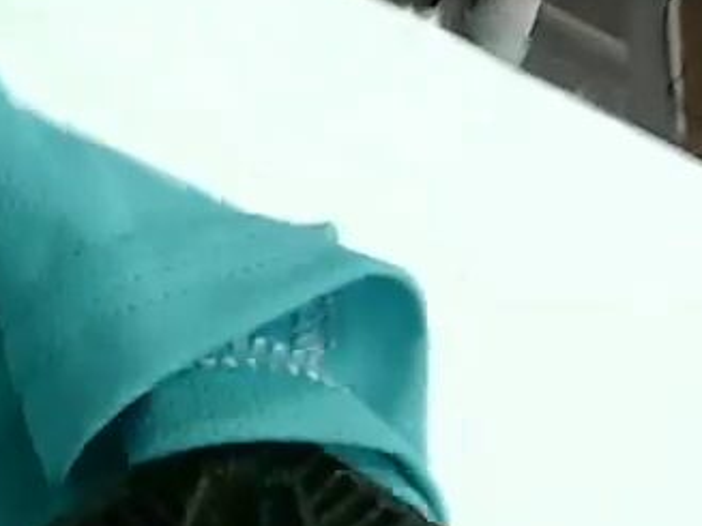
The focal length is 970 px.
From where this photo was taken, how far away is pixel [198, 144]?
Approximately 27.0 centimetres
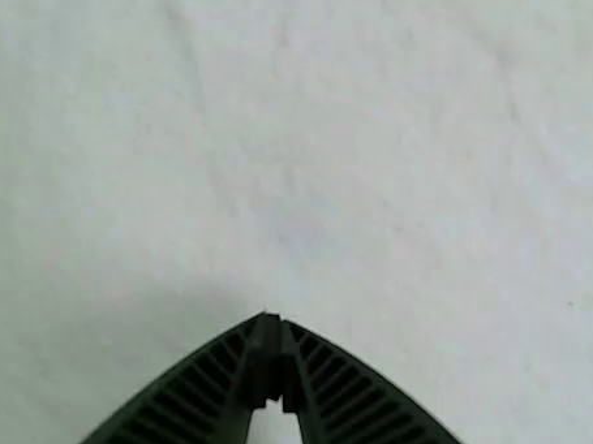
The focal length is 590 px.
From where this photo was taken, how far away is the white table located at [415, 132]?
Approximately 14.7 centimetres
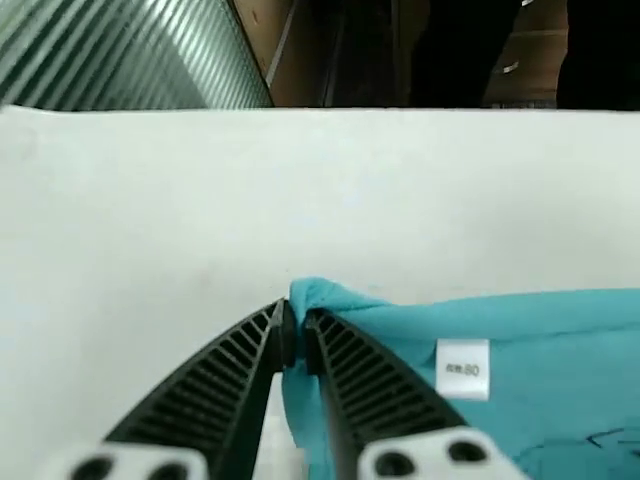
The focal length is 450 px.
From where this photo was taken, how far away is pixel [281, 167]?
Approximately 35.3 centimetres
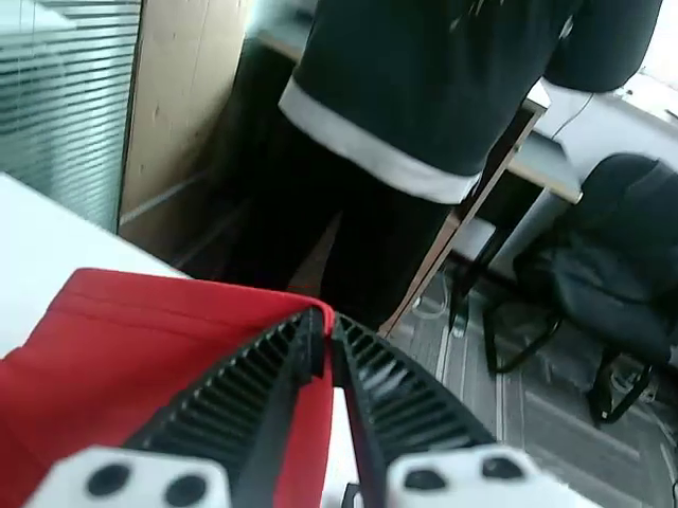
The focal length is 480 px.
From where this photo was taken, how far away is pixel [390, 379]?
Approximately 10.5 centimetres
